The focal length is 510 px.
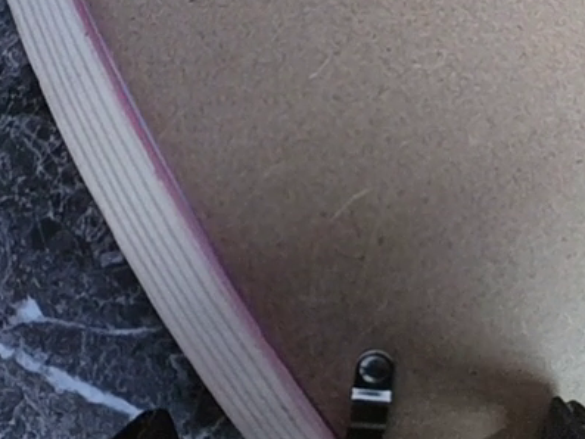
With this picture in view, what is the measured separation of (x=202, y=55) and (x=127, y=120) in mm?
21

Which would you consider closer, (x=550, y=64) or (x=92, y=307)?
(x=550, y=64)

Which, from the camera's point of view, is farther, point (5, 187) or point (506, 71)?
point (5, 187)

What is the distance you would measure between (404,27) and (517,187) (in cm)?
3.9

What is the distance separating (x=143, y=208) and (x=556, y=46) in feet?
0.31

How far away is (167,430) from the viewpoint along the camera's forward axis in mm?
97

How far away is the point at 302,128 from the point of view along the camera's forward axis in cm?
9.9

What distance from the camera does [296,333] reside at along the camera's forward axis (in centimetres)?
10.5

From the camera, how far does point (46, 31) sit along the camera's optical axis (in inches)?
4.12

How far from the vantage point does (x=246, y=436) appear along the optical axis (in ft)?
0.35

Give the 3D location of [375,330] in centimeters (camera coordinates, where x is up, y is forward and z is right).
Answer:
(-2.3, 10.2, 1.7)

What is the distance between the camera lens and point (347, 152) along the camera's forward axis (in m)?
0.10

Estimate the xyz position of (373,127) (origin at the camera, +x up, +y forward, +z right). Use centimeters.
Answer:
(1.8, 9.6, 1.6)

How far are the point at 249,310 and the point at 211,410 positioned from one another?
30 millimetres

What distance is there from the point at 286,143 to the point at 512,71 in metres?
0.05

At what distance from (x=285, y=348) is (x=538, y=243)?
0.188 feet

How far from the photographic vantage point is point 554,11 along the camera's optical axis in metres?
0.09

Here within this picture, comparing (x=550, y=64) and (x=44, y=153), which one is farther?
(x=44, y=153)

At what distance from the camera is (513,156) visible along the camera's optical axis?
9.3cm

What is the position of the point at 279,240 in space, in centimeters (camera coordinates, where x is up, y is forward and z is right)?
(-0.4, 10.3, -0.3)

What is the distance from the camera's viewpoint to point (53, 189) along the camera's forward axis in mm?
113
